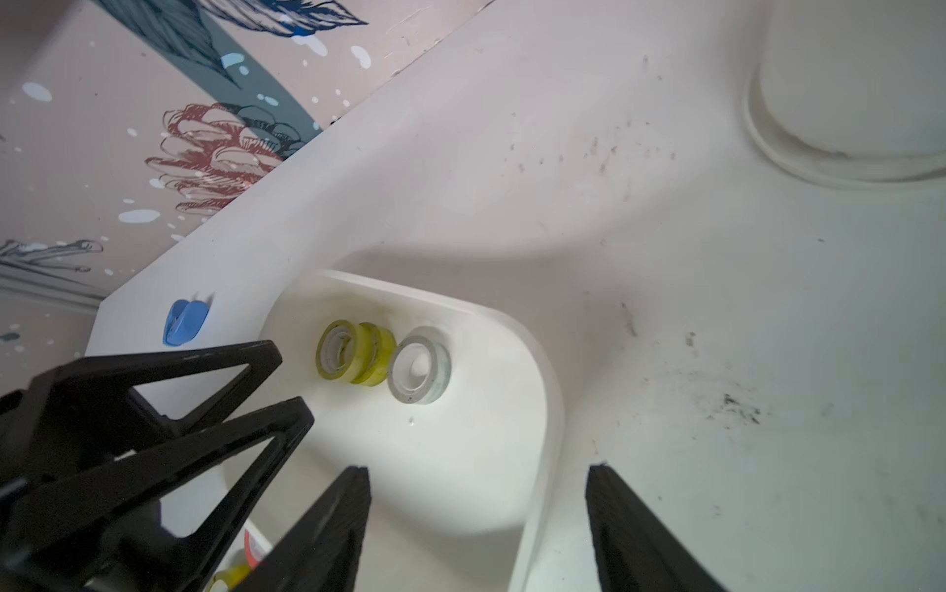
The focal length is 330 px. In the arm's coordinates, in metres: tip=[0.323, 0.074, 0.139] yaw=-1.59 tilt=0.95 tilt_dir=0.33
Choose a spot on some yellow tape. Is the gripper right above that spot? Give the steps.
Yellow tape: at (354, 358)
Going straight down, the gripper lands at: (535, 469)
Offset right in the image ~ -0.146 m
Offset up in the image ~ 0.065 m
Image right, in the arm's axes = (cos(yaw), sin(yaw)) = (cos(-1.59), sin(-1.59)) = (-0.019, -1.000)
Image up, in the arm's axes = (-sin(yaw), cos(yaw)) = (1.000, -0.019)
Move = offset right * image right + offset up * image up = -0.146 * (-0.019, -1.000) + 0.065 * (1.000, -0.019) = (0.068, 0.145) m
Target = tip + move = (0.323, 0.074) + (0.068, 0.145) = (0.391, 0.219) m
Length of the move = sqrt(0.068**2 + 0.145**2) = 0.160 m
Lined up (within 0.02 m)? 0.160 >= 0.02, so no
